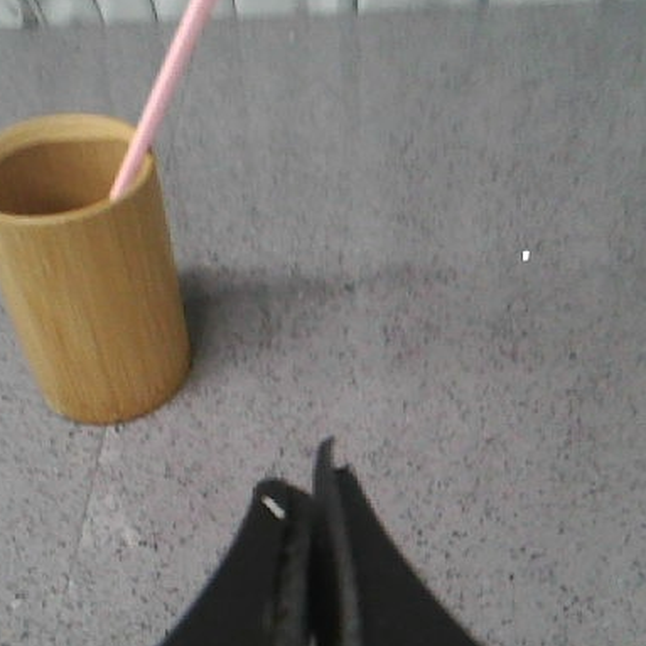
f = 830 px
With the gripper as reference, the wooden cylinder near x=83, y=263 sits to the left.
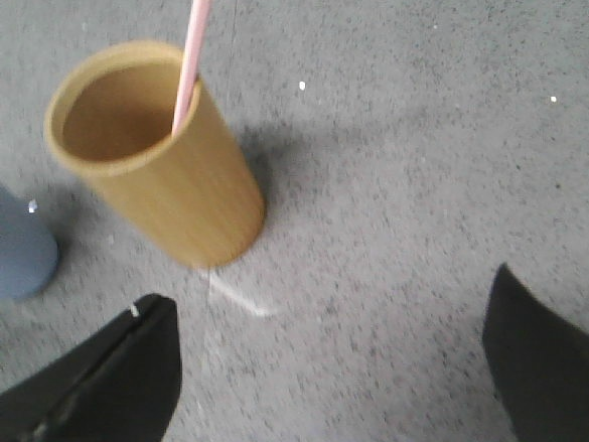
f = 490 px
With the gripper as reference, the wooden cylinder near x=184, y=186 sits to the left.
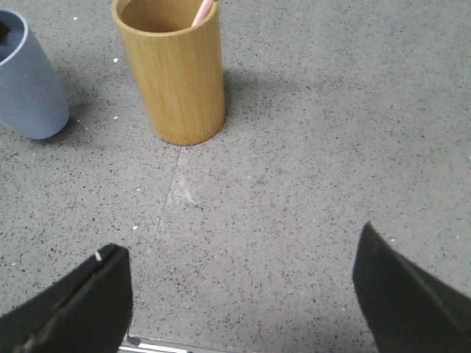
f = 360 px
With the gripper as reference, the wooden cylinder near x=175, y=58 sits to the left.
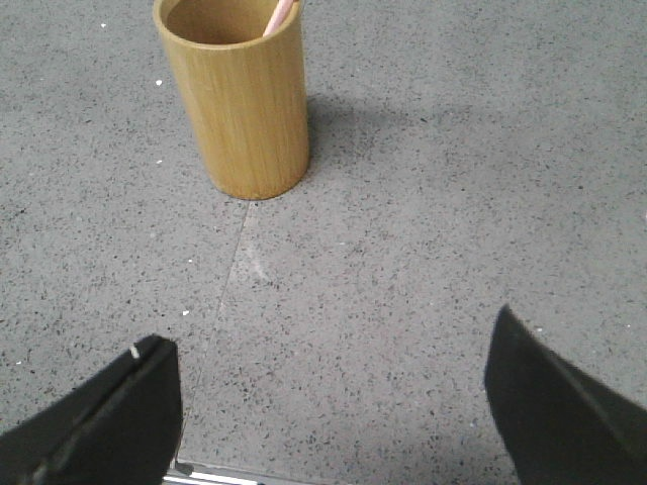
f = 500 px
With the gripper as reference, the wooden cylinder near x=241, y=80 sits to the left.
